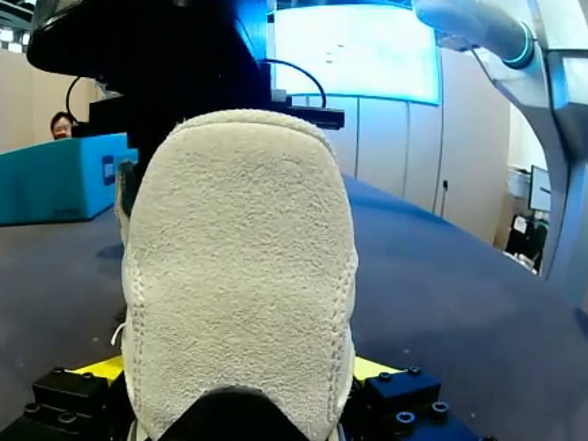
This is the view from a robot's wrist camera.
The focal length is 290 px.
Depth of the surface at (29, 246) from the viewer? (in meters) The estimated depth of the surface at (29, 246) from the camera is 0.258 m.
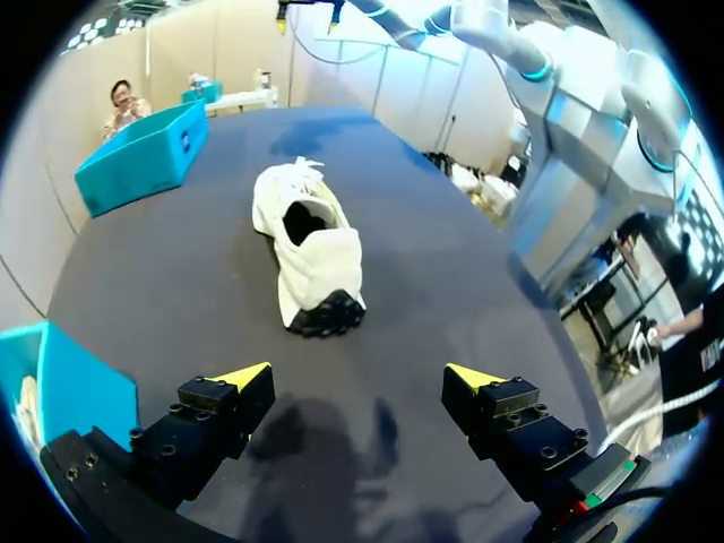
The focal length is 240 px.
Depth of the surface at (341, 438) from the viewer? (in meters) The estimated depth of the surface at (341, 438) from the camera is 0.184 m.
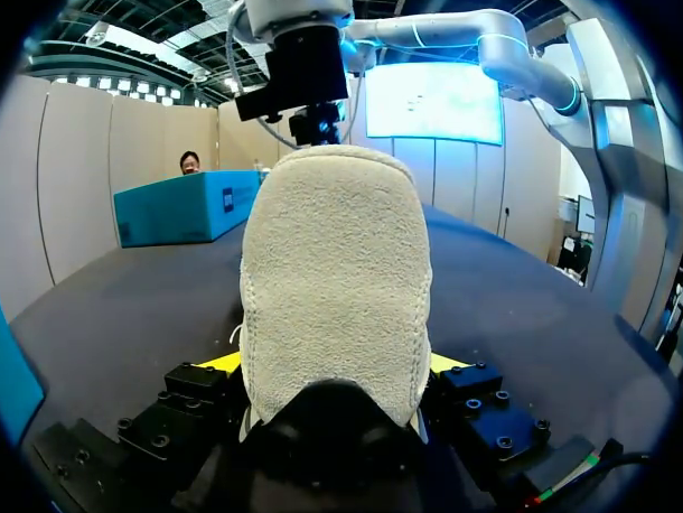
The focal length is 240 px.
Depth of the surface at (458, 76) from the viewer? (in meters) The estimated depth of the surface at (458, 76) from the camera is 1.180 m.
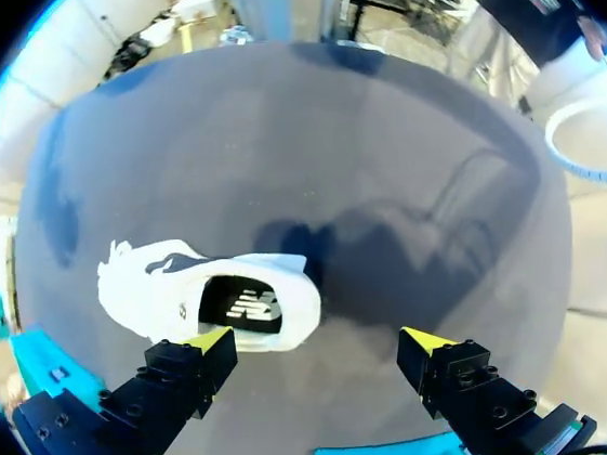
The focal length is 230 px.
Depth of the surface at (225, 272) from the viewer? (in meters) The estimated depth of the surface at (225, 272) from the camera is 0.168 m.
